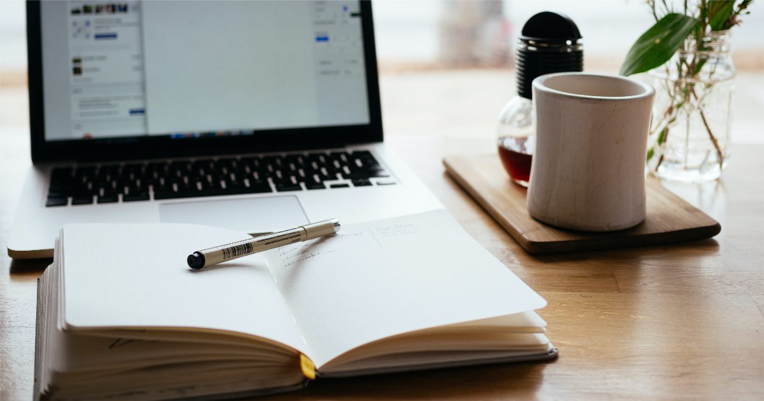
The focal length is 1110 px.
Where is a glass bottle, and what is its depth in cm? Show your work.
Position in the image: (533, 62)
Edge pixels: (507, 172), (558, 13)
Apparent size = √((558 − 507)² + (172 − 13)²) = 167 px
True size ≈ 13.1 cm
Distance = focal length × true size ÷ apparent size = 1110 × 13.1 ÷ 167 = 87.1 cm
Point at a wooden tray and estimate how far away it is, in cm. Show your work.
Position in the image: (558, 240)
Edge pixels: (445, 168), (718, 233)
Apparent size = √((718 − 445)² + (233 − 168)²) = 281 px
True size ≈ 21.0 cm
Distance = focal length × true size ÷ apparent size = 1110 × 21.0 ÷ 281 = 83.0 cm
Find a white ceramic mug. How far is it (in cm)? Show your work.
Position in the image: (589, 150)
Edge pixels: (586, 230), (593, 74)
Apparent size = √((593 − 586)² + (230 − 74)²) = 156 px
True size ≈ 11.1 cm
Distance = focal length × true size ÷ apparent size = 1110 × 11.1 ÷ 156 = 79.0 cm
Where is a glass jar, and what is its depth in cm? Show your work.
Position in the image: (693, 111)
Edge pixels: (679, 180), (710, 32)
Apparent size = √((710 − 679)² + (180 − 32)²) = 151 px
True size ≈ 12.4 cm
Distance = focal length × true size ÷ apparent size = 1110 × 12.4 ÷ 151 = 91.2 cm
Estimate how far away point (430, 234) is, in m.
0.76
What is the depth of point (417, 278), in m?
0.70
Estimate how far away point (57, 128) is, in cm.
93.2
